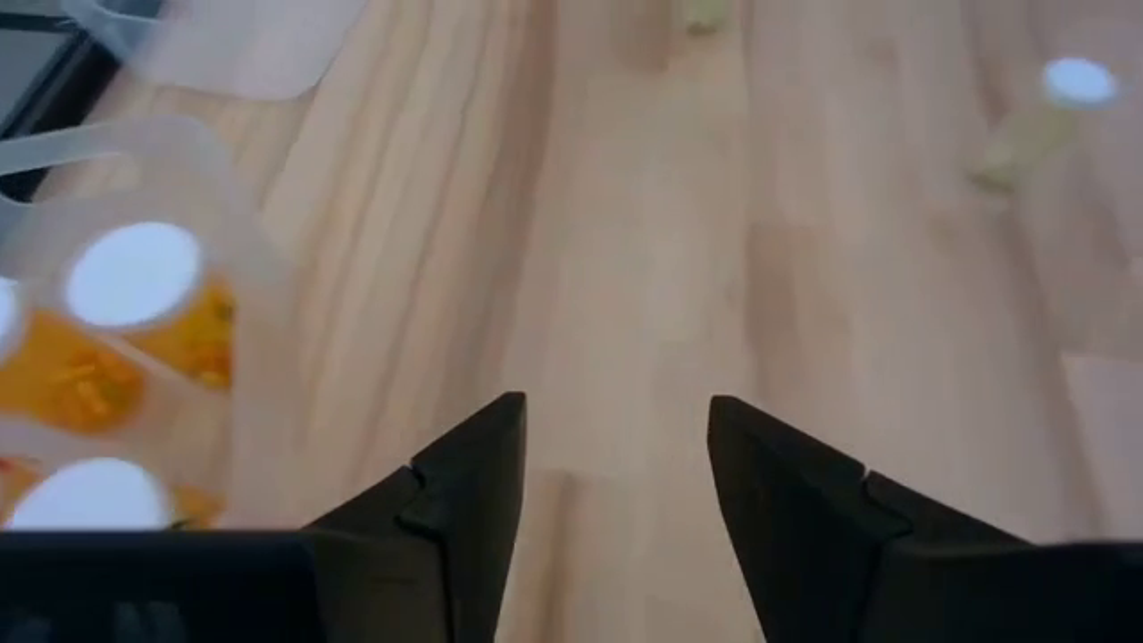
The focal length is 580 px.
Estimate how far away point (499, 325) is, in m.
0.28
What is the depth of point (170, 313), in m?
0.20
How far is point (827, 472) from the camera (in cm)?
7.4
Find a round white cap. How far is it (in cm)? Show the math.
Pixel: (136, 270)
Edges: (64, 289), (202, 261)
Size in pixels = √((202 - 64)² + (289 - 261)²) = 141 px
True size ≈ 4.8 cm
Depth = focal length × true size / size in pixels = 580 × 4.8 / 141 = 19.7 cm
